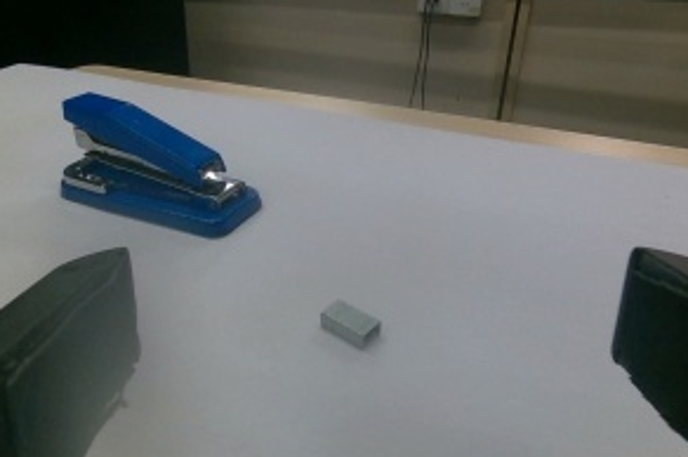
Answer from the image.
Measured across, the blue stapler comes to 5.8 centimeters.
